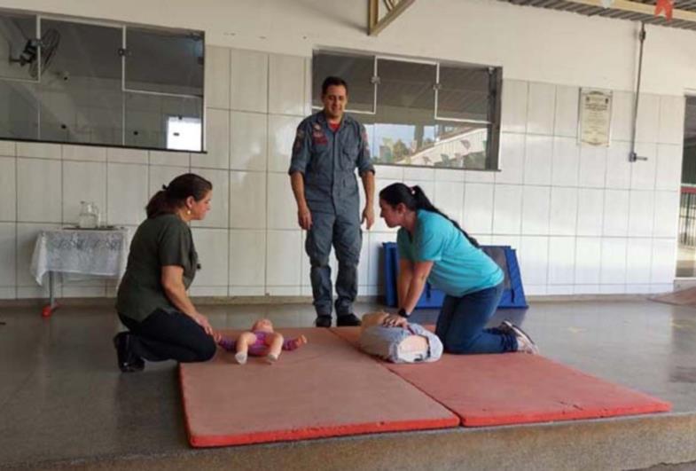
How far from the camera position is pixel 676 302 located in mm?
5480

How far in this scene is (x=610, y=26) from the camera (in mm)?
5594

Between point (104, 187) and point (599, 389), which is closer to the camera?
point (599, 389)

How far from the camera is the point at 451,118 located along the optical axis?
533 cm

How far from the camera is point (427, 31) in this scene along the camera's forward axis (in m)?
5.05

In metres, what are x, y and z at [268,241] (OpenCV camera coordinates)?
(-0.70, 0.05, 4.75)

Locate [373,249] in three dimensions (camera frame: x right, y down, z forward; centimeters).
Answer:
(24, 13, 505)

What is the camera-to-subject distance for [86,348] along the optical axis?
9.88ft

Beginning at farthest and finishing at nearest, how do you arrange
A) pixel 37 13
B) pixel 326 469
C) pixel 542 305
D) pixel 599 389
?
pixel 542 305, pixel 37 13, pixel 599 389, pixel 326 469

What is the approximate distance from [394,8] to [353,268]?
220 centimetres

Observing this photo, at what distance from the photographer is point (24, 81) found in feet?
14.1

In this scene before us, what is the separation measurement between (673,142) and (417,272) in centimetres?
463

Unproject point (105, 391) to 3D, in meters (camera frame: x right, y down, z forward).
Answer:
(-1.00, 0.64, 2.24)

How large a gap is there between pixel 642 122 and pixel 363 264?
11.1 feet

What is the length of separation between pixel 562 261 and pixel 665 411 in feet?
11.8

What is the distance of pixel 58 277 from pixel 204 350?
2.38 metres

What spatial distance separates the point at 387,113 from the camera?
16.9 feet

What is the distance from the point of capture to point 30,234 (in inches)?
169

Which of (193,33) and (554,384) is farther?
(193,33)

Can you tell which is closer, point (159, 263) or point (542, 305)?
point (159, 263)

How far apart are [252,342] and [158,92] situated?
2786 millimetres

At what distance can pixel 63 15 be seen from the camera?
13.9ft

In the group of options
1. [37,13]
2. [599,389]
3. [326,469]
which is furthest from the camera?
[37,13]
